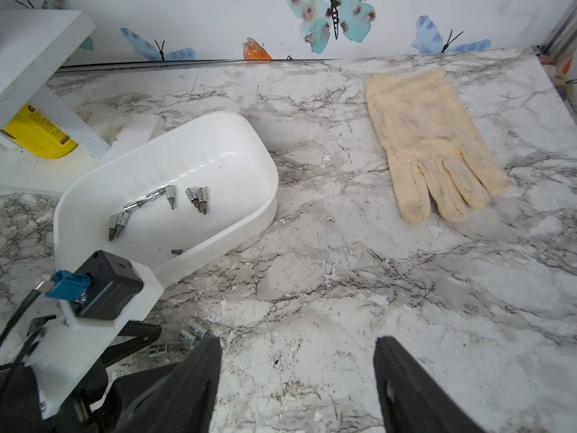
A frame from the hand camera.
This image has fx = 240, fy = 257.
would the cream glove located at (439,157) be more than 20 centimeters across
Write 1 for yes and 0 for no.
0
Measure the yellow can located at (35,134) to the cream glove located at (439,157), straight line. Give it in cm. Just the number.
55.2
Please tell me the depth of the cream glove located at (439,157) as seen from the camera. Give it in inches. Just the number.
12.6
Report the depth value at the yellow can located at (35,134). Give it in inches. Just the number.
13.2
